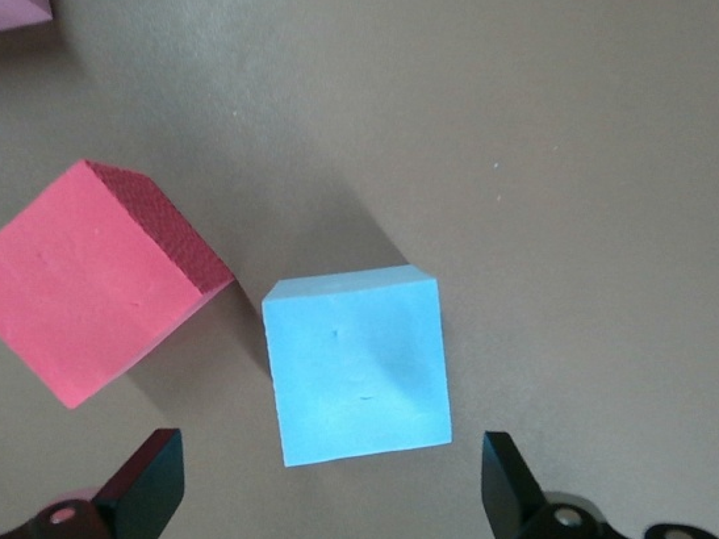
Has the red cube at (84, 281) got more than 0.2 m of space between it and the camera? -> No.
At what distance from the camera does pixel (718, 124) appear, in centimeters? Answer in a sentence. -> Seen from the camera, pixel (718, 124) lies at a depth of 23.6 cm.
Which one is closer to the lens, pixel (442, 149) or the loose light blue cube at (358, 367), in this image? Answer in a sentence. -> Of pixel (442, 149) and the loose light blue cube at (358, 367), the camera is closer to the loose light blue cube at (358, 367).
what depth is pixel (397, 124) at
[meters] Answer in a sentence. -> The depth of pixel (397, 124) is 0.229 m.
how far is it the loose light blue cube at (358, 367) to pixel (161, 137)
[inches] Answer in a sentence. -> distance from the loose light blue cube at (358, 367) to pixel (161, 137) is roughly 5.3 in
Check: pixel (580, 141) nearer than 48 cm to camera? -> Yes.
